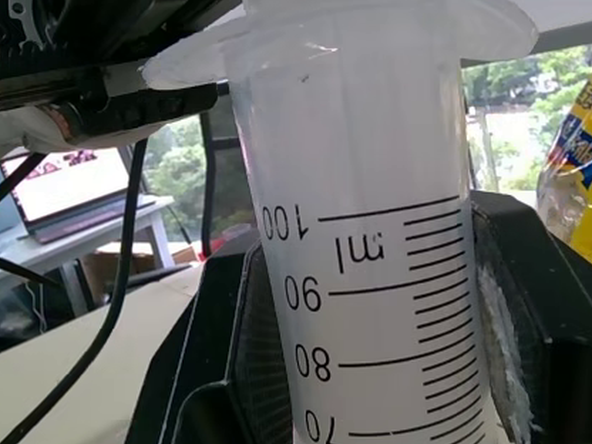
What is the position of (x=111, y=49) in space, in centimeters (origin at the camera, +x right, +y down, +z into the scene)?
(-3.7, -3.4, 11.2)

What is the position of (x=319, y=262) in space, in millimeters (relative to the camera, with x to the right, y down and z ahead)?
(3, 6, 77)

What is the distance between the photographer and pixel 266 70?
7.6 cm

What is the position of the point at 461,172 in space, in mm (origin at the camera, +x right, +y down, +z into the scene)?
(24, -7, 79)

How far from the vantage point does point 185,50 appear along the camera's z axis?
7.8 centimetres

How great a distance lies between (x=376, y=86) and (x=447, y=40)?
1.4cm

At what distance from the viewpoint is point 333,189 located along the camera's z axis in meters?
0.075

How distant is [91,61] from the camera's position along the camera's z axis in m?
0.114

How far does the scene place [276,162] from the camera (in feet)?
0.259

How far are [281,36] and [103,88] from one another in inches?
2.28

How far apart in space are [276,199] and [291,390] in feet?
0.095

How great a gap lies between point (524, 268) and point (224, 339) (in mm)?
39

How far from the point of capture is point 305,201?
0.252 feet

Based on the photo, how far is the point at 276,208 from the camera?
0.080 meters

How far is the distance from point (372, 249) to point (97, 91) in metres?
0.074

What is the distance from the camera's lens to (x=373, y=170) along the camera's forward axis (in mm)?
74

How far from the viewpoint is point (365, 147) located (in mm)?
74

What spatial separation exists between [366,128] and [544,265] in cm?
2.9
